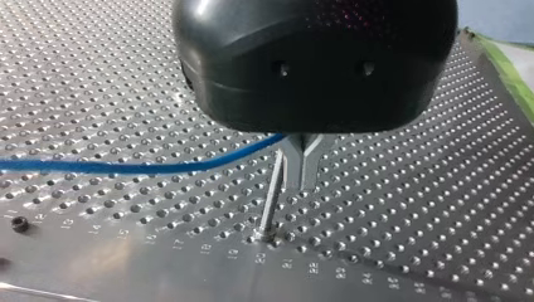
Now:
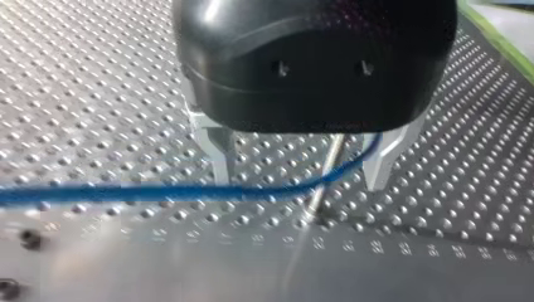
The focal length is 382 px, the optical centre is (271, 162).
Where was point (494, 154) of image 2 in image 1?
[466, 197]
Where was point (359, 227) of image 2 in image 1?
[303, 248]
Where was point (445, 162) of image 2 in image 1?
[410, 200]
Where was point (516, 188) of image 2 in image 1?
[478, 232]
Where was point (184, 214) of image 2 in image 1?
[149, 220]
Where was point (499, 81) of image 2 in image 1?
[500, 126]
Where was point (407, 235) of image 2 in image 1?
[347, 262]
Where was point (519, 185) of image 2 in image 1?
[482, 230]
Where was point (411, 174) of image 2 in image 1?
[371, 207]
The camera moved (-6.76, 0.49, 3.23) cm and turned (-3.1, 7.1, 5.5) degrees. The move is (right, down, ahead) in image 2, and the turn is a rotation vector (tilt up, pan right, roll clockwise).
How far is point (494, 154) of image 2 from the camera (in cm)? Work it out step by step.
In image 1: (466, 197)
Lens distortion: small
Without the rotation = (466, 197) rotated by (3.1, -7.1, -5.5) degrees = (411, 159)
Disparity in x = 411 - 494 = -83 px
Pixels from centre = 411 - 271 = 140 px
Depth = (focal length × move right - pixels from centre × move ahead) / disparity = (382 × (-6.76) - 140 × 3.23) / (-83) = (-2582.32 - 452.2) / (-83) = -3034.52 / (-83) = 36.6 cm
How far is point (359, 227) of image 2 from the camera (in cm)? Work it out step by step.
In image 1: (303, 248)
Lens distortion: small
Without the rotation = (303, 248) rotated by (3.1, -7.1, -5.5) degrees = (263, 225)
Disparity in x = 263 - 359 = -96 px
Pixels from centre = 263 - 271 = -8 px
Depth = (focal length × move right - pixels from centre × move ahead) / disparity = (382 × (-6.76) - (-8) × 3.23) / (-96) = (-2582.32 - (-25.84)) / (-96) = -2556.48 / (-96) = 26.6 cm
